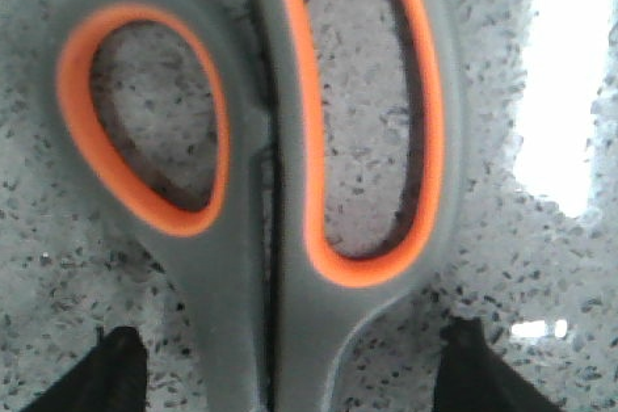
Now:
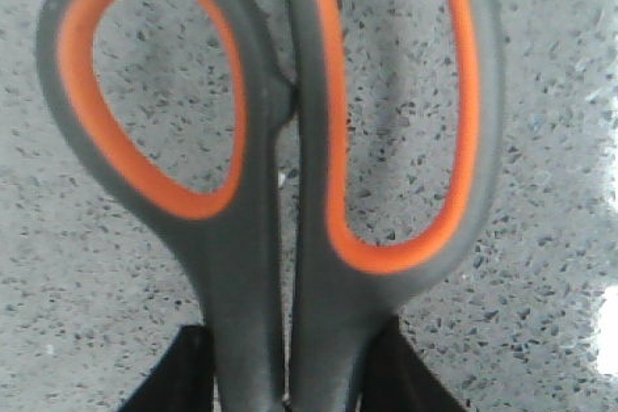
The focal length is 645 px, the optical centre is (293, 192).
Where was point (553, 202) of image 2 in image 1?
[605, 252]
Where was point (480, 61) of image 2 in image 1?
moved
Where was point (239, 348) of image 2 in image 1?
moved
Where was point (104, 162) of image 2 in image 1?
moved
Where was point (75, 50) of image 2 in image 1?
moved
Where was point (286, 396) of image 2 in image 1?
moved
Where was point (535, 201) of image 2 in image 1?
[581, 251]
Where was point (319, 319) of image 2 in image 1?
moved
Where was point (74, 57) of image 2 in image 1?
moved
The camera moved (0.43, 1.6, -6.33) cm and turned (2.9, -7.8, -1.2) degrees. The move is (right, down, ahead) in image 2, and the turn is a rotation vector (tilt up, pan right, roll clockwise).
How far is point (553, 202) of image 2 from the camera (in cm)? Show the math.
In image 1: (605, 252)
Lens distortion: small
Corrected for the turn = (605, 252) rotated by (-2.9, 7.8, 1.2) degrees = (723, 299)
Parallax in x = 723 − 553 = 170 px
Pixels from centre = 723 − 293 = 430 px
Depth = (focal length × move right − pixels from centre × move ahead) / parallax = (645 × 0.43 − 430 × (-6.33)) / 170 = (277.35 − (-2721.9)) / 170 = 2999.25 / 170 = 17.6 cm
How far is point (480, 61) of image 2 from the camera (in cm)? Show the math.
In image 1: it moved, so can't triangulate
Depth ≈ 10.3 cm
